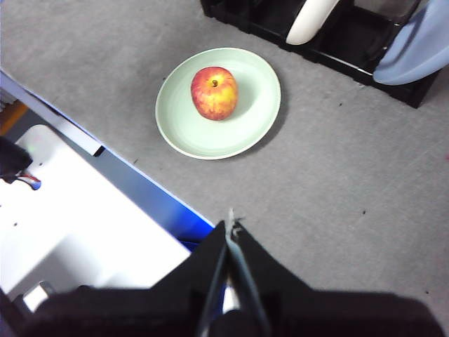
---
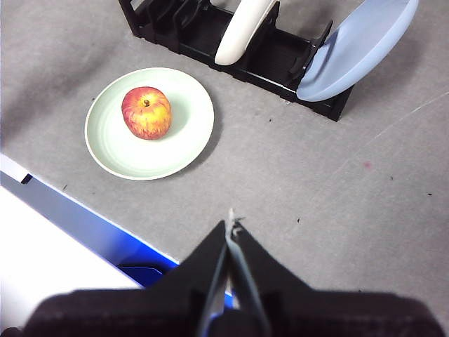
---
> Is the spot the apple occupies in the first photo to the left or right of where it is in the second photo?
right
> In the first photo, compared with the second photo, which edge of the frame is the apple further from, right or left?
left
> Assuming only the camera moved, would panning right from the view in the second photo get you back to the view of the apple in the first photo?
no
